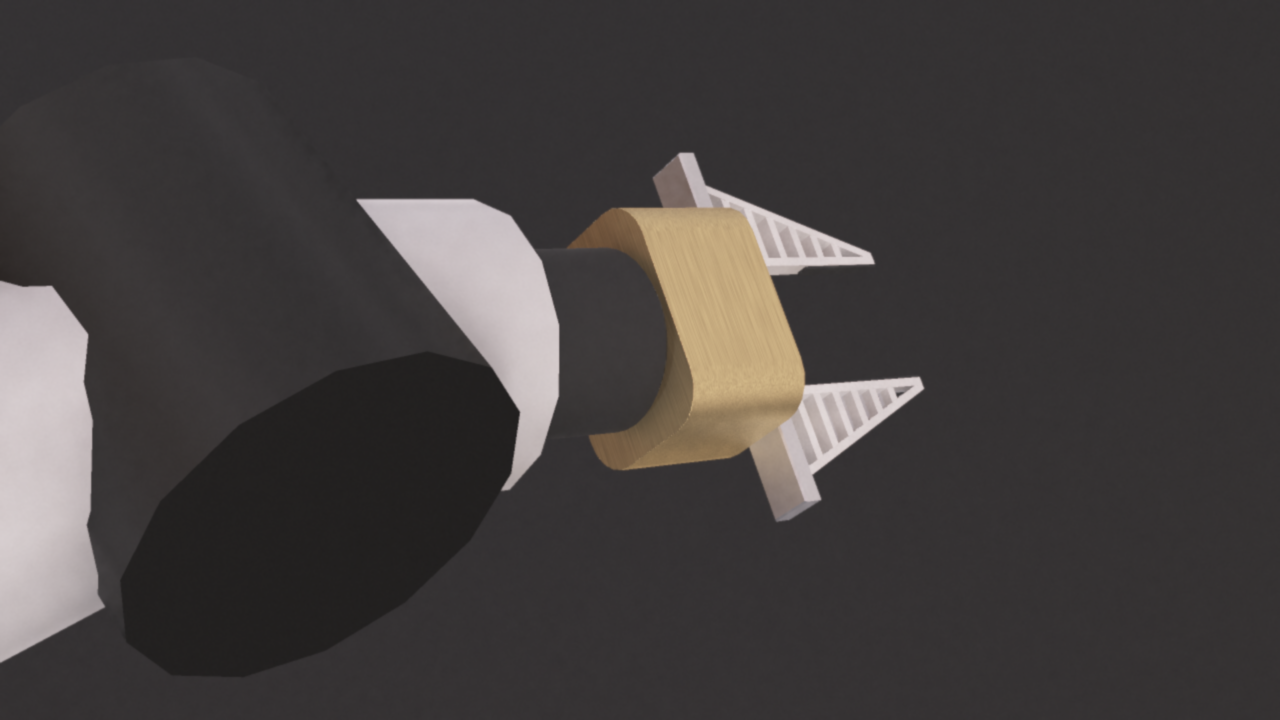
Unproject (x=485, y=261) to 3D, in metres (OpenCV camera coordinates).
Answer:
(-0.036, -0.023, 0.443)

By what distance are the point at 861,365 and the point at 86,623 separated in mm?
669

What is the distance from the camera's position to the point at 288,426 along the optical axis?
376mm

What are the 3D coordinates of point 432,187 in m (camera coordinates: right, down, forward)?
(-0.192, -0.160, 1.748)

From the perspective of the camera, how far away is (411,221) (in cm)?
44.3

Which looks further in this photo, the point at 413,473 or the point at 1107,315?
the point at 1107,315

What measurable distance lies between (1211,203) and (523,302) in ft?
4.518

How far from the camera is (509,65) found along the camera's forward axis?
183.8 centimetres

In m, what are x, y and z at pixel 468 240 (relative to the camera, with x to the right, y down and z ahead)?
(-0.041, -0.028, 0.447)

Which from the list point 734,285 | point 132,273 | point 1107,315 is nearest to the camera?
point 132,273

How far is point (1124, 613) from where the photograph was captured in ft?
4.803

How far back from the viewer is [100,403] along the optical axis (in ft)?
1.254

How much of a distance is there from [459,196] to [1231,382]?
702 millimetres

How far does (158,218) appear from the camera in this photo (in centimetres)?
39.8

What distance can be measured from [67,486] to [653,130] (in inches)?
56.10

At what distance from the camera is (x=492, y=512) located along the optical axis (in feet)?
5.045

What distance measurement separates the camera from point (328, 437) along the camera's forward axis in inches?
15.23

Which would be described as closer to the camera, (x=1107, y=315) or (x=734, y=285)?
(x=734, y=285)

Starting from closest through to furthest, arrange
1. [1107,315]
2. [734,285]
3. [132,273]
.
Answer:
[132,273], [734,285], [1107,315]

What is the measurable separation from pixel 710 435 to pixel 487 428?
9.8cm

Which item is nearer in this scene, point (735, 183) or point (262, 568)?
point (262, 568)

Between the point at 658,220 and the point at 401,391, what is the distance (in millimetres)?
131

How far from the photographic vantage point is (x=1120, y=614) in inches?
57.62
